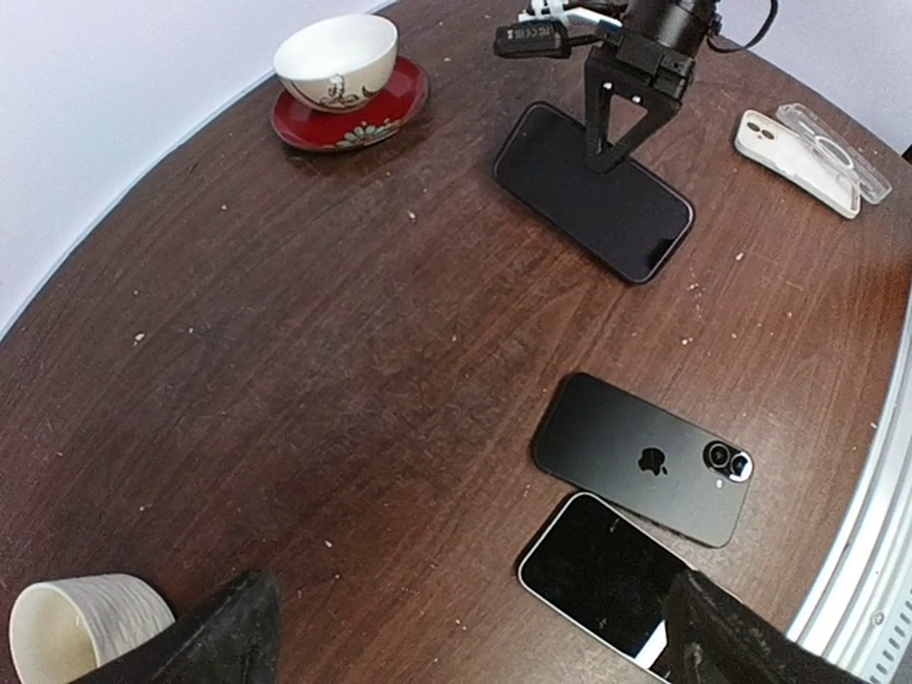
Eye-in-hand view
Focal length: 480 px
**If the black phone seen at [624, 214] were reflected across the gripper in the camera view, which side of the gripper would it end up on, right or left?**
Left.

**Turn the photo upside down with a half-turn. Is the white mug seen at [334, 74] then to the left or right of the black phone?**
Right.

